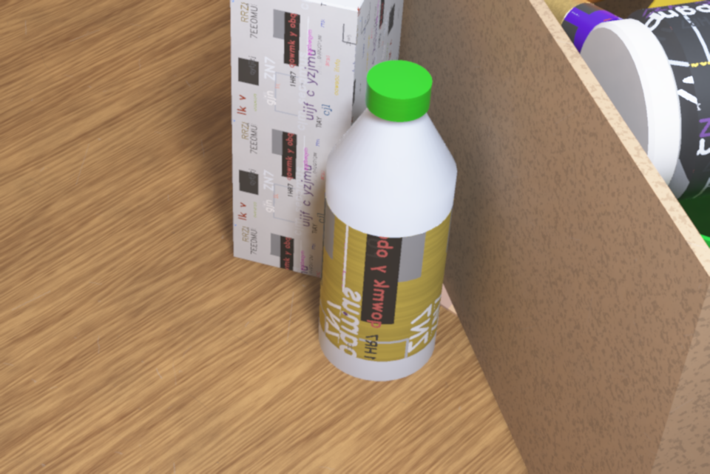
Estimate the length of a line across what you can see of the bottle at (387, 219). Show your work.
True span: about 6.1 cm
Endpoints: (324, 216), (449, 223)
Span in pixels = sqrt((449 - 324)^2 + (223 - 216)^2) = 125 px
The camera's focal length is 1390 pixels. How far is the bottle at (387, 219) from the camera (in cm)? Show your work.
Distance from the camera = focal length * true span / span in pixels = 1390 * 6.1 / 125 = 67.8 cm
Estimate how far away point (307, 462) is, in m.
0.682
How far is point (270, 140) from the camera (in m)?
0.722
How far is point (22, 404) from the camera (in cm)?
70.0
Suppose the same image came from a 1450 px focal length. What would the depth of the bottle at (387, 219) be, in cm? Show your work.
Distance from the camera = focal length * true span / span in pixels = 1450 * 6.1 / 125 = 70.8 cm
